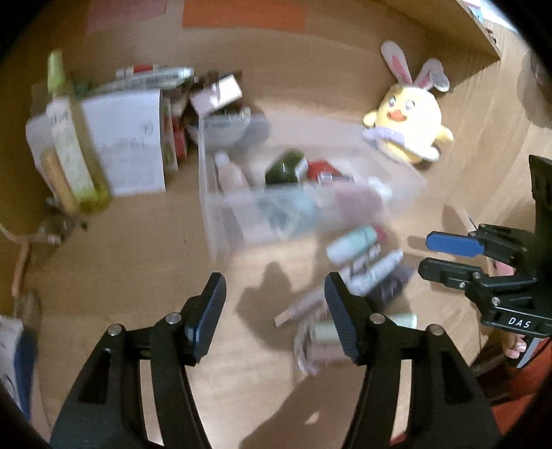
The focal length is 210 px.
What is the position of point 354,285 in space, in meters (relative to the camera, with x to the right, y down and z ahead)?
(0.074, 0.058, 0.186)

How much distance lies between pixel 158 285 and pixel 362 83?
512mm

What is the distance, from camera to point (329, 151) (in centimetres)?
33.6

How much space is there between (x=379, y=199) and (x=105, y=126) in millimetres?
321

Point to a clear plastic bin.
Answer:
[206, 193]

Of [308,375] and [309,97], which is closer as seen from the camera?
[308,375]

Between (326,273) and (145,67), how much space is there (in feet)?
1.304

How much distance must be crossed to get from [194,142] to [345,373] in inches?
14.10

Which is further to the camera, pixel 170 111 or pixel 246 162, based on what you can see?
pixel 246 162

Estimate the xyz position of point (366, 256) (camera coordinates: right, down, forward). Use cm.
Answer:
(9.4, 3.4, 20.5)

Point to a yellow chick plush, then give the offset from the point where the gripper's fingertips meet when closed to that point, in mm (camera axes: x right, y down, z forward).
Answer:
(410, 121), offset (260, -234, 185)

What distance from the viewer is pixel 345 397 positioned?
0.394 feet

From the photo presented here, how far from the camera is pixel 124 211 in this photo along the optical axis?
21.9 centimetres

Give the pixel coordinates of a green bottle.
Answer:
[69,152]

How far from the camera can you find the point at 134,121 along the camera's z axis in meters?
0.176

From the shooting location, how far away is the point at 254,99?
0.344 meters

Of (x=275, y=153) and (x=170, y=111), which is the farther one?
(x=275, y=153)

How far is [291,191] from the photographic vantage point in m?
0.159

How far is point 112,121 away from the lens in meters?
0.165

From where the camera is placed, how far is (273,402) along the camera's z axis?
0.116 m

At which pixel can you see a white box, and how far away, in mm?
(127, 145), 195 mm
